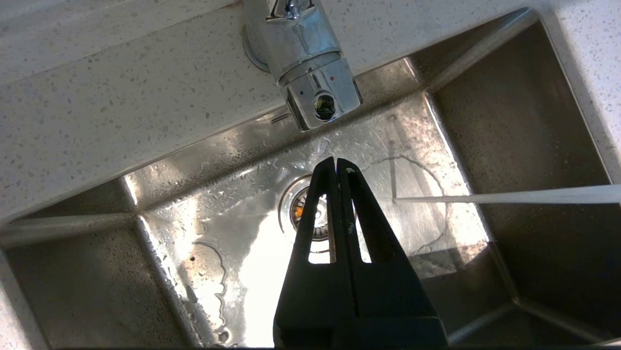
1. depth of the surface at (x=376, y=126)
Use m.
0.418 metres
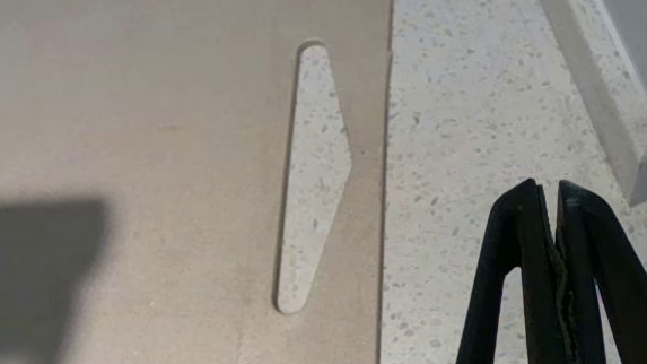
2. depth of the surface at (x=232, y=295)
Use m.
0.363 metres
